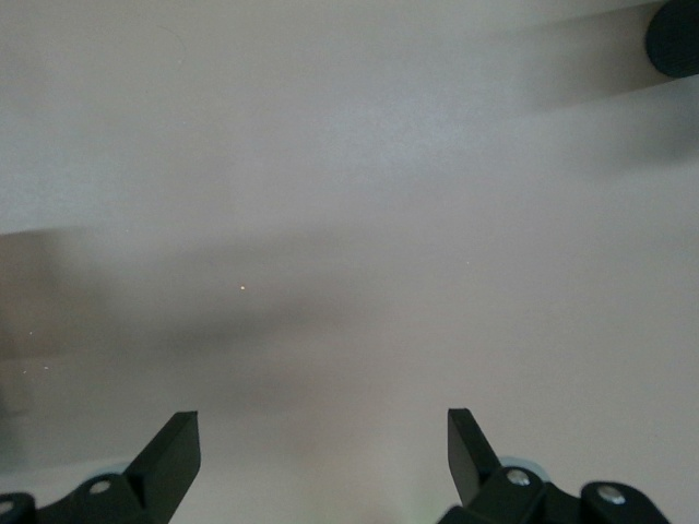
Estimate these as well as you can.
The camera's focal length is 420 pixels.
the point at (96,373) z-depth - 605 mm.
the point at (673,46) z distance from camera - 494 mm.
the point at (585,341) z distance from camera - 601 mm.
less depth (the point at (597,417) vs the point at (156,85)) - The point at (156,85).
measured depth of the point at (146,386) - 610 mm.
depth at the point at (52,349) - 597 mm.
